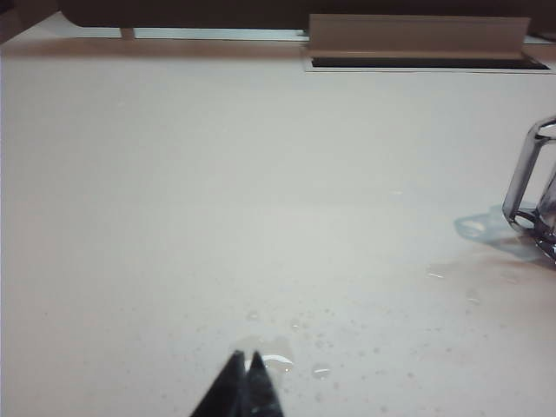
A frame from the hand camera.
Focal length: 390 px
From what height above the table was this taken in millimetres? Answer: about 208 millimetres
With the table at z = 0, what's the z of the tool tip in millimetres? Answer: about 119 millimetres
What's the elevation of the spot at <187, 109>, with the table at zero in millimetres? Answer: about 0 millimetres
